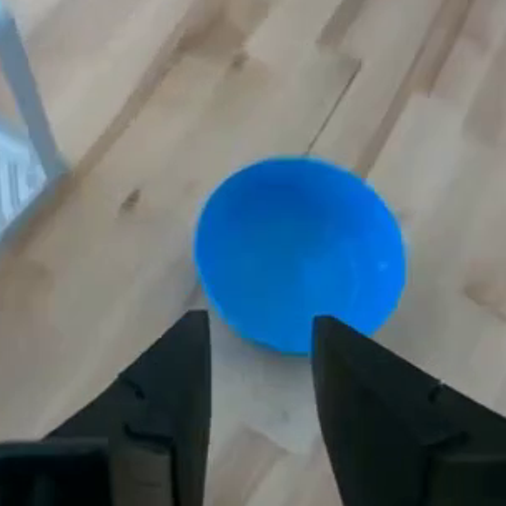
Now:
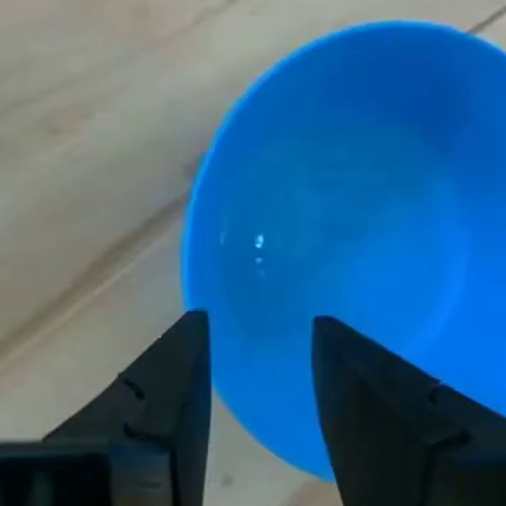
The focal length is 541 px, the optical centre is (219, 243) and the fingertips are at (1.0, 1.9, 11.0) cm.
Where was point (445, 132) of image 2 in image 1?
[310, 205]
